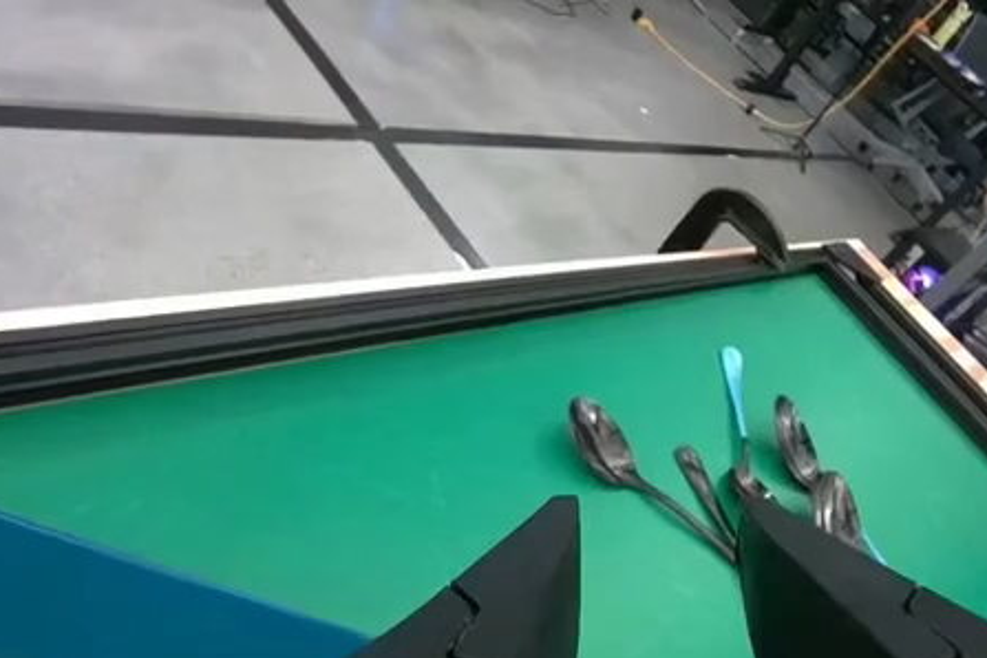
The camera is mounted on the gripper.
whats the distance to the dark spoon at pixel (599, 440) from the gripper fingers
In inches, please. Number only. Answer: 10.4
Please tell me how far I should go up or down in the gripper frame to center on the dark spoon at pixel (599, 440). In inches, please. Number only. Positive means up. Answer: -3.5
